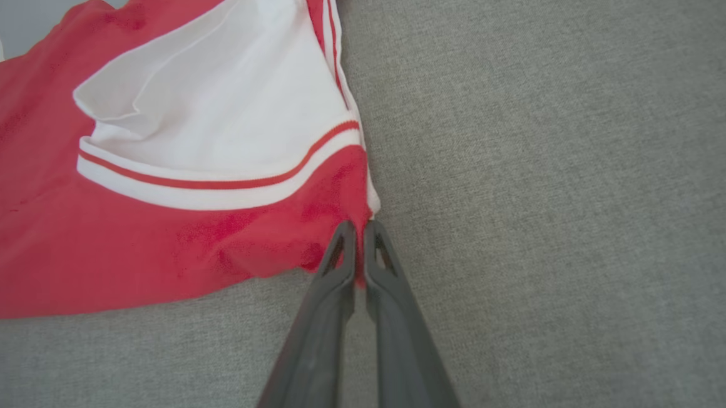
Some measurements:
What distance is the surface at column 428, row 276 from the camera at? About 4.8 inches
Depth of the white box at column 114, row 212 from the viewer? The camera can't see the white box from here.
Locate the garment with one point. column 127, row 242
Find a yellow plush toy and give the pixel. I can't see the yellow plush toy here.
